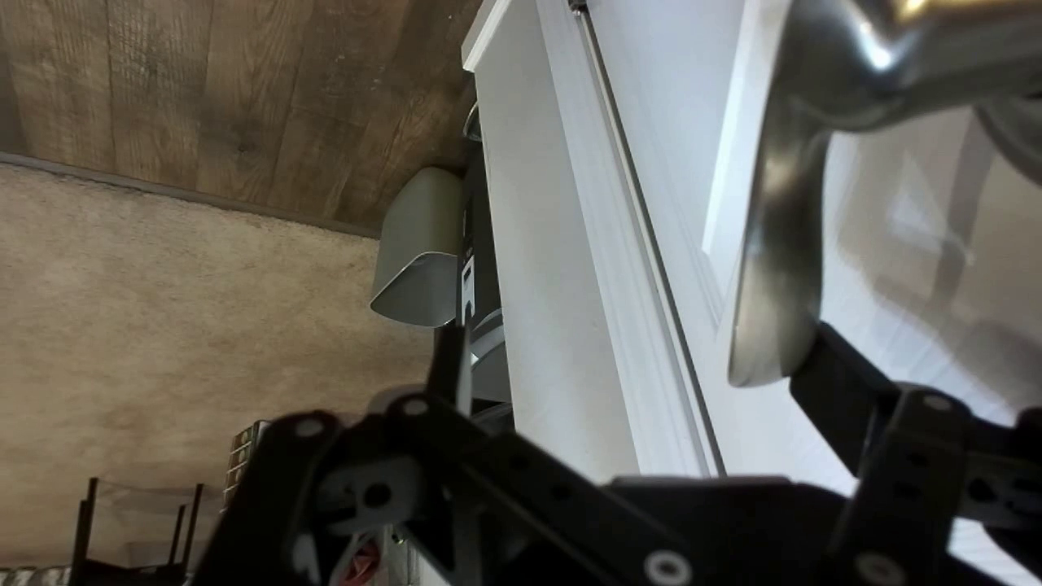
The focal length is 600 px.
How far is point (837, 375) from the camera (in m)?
0.14
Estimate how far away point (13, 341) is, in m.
1.76
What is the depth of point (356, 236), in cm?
154.6
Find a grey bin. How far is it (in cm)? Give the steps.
Pixel: (418, 273)
Opposite edges: (412, 324), (423, 169)
Apparent size = √((423 - 412)² + (324 - 169)²) = 155 px
Actual size ≈ 35.1 cm
Depth = focal length · actual size / apparent size = 600 · 35.1 / 155 = 135.9 cm
